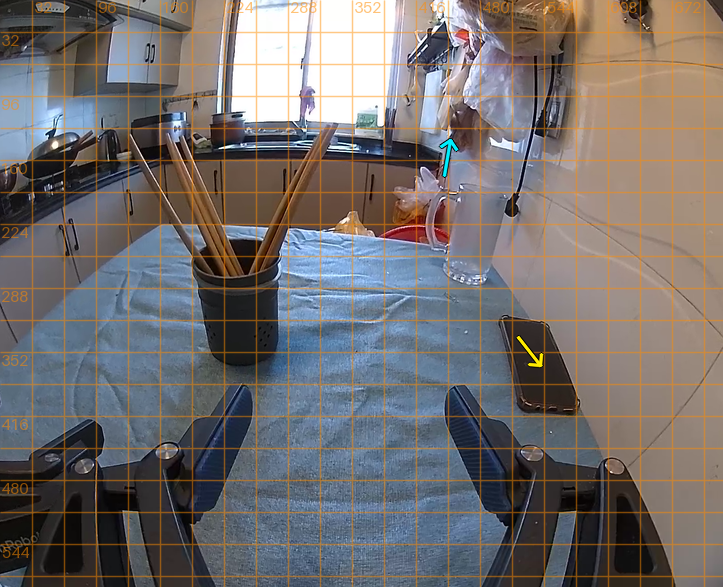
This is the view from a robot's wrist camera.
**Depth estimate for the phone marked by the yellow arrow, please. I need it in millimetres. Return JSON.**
{"value_mm": 319}

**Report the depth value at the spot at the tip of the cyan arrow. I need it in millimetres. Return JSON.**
{"value_mm": 994}

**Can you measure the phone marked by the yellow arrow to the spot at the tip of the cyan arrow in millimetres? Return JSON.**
{"value_mm": 929}

